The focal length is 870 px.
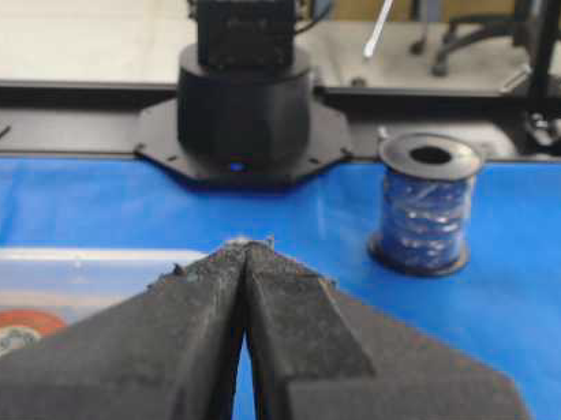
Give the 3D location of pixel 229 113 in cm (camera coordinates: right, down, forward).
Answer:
(-4.1, -7.9, 71.3)

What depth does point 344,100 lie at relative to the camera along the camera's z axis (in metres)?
0.889

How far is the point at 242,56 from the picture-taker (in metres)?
0.702

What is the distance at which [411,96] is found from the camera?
35.15 inches

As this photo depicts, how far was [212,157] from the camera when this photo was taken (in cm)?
74.0

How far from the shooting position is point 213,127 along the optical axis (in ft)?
2.378

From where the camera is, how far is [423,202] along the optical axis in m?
0.598

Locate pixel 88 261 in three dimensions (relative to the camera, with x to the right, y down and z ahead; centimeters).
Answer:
(-11.3, 3.0, 50.7)

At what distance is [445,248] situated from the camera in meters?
0.619

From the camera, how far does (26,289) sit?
1.685 ft

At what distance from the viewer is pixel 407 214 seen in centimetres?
60.8

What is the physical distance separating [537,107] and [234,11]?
384 mm

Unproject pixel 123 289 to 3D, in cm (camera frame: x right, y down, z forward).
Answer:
(-9.4, 4.8, 51.6)
